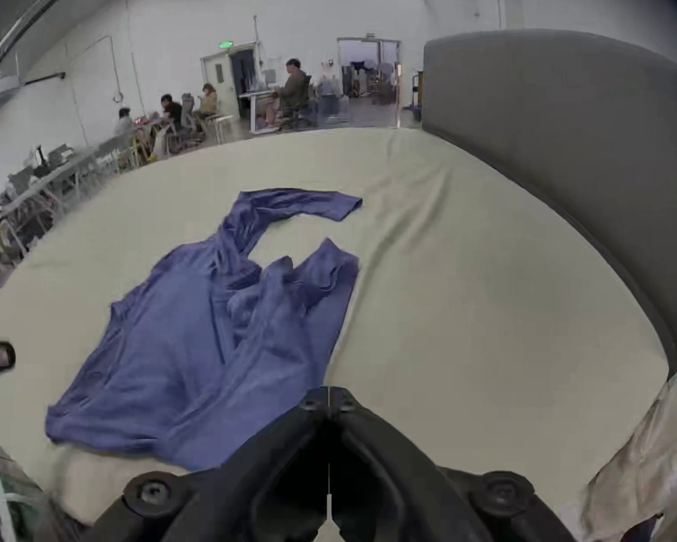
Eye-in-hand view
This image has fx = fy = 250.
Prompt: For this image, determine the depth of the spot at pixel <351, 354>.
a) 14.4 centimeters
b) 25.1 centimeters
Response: b)

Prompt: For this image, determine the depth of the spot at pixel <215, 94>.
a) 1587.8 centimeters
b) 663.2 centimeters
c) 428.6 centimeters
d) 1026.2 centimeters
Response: c)

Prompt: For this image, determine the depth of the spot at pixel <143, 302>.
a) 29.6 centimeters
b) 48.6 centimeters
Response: a)

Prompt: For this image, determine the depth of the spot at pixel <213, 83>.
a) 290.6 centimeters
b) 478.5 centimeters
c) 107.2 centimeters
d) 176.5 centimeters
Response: b)

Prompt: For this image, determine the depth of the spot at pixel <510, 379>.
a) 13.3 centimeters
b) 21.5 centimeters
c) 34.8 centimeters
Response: b)

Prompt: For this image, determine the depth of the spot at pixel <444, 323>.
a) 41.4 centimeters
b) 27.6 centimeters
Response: b)

